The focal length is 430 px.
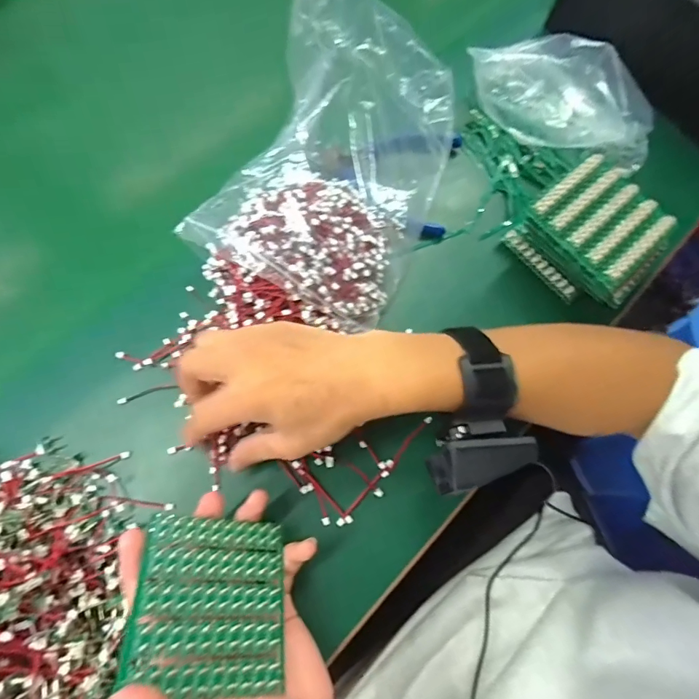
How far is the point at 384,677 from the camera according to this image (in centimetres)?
38.6

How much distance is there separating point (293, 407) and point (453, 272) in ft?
0.692

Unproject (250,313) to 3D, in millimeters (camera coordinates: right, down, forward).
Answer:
(-73, -26, 315)

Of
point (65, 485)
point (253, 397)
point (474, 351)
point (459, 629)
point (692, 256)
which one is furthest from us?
point (692, 256)

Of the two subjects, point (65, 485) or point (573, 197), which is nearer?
point (65, 485)

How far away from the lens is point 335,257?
0.325 metres

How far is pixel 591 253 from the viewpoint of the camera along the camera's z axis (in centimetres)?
32.0

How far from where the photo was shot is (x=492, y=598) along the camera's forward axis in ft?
1.299

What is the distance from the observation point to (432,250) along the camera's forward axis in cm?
38.0

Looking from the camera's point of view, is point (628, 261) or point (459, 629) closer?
point (628, 261)

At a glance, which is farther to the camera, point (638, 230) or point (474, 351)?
point (638, 230)

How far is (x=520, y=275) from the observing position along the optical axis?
37.2 centimetres

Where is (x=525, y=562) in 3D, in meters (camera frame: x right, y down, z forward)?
(0.171, 0.207, 0.416)

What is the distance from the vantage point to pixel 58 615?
0.259 meters

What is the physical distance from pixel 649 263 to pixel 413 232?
0.191 m

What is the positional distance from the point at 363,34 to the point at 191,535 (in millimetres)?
339

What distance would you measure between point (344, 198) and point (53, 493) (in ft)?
0.966

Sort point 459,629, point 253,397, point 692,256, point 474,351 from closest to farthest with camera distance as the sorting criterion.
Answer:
point 253,397 → point 474,351 → point 459,629 → point 692,256

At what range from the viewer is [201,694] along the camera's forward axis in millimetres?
209

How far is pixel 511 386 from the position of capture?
260 millimetres

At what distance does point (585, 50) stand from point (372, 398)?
1.217 feet

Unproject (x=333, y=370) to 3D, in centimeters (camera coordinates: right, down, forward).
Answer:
(-0.9, 1.2, 24.4)

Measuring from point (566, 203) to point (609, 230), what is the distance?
0.126 feet
